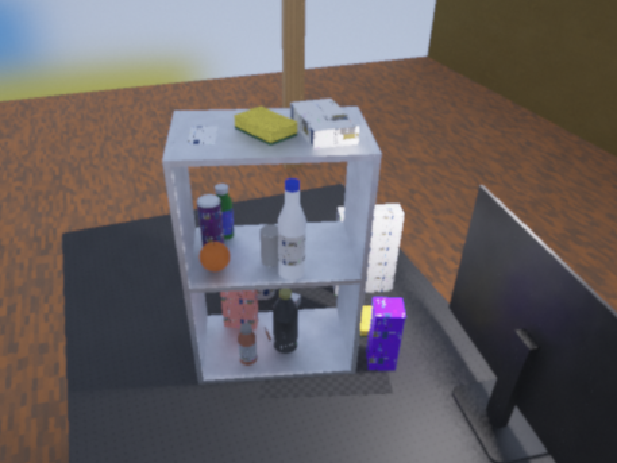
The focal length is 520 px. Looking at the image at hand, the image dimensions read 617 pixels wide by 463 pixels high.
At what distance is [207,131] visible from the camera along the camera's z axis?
3.468 ft

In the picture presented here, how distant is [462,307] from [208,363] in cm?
68.0

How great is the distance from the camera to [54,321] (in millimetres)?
2547

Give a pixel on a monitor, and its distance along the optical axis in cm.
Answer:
(560, 366), 100.3 cm

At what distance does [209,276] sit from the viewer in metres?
1.158

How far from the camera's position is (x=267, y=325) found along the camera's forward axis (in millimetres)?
1459

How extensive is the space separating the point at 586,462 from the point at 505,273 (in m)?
0.401

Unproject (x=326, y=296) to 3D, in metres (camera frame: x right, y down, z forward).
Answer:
(0.054, 0.200, 1.591)

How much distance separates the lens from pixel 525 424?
3.979ft

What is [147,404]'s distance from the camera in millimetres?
1243

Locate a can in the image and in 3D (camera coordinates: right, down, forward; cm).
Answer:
(209, 219), at (-22.2, -2.7, 117.0)

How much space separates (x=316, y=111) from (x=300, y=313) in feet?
2.148

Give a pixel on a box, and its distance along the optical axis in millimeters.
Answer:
[385,334], 1275 millimeters

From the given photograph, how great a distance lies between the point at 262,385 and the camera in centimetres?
130.0

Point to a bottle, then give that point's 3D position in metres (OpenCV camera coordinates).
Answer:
[292,234], at (-0.034, 0.006, 1.084)

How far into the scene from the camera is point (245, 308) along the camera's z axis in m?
1.400

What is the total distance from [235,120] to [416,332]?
79.8cm

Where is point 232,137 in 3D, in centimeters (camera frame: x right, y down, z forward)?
(-15.0, -18.6, 104.0)
